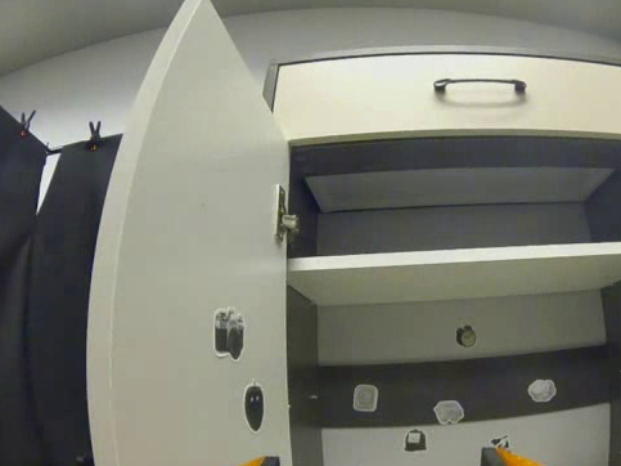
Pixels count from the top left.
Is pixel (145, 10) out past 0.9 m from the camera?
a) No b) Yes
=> b
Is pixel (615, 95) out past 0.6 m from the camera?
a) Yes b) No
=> b
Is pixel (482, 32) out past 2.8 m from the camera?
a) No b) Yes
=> a
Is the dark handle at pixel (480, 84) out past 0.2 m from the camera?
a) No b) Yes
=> b
